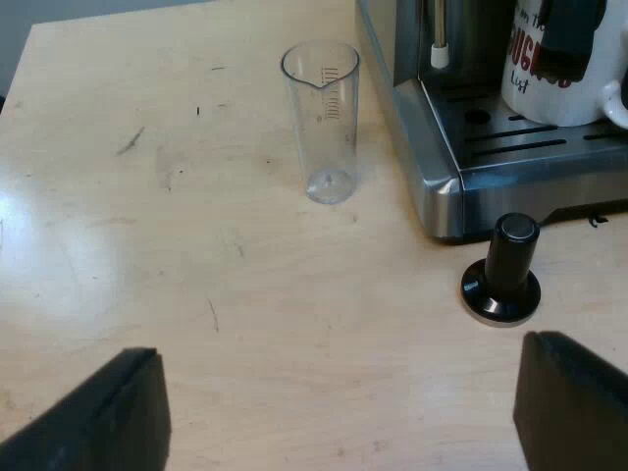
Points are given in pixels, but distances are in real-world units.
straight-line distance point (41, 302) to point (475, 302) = 298 millimetres
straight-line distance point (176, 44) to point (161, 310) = 341 millimetres
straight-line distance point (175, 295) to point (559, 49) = 288 millimetres
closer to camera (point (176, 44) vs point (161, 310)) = point (161, 310)
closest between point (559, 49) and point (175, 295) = point (559, 49)
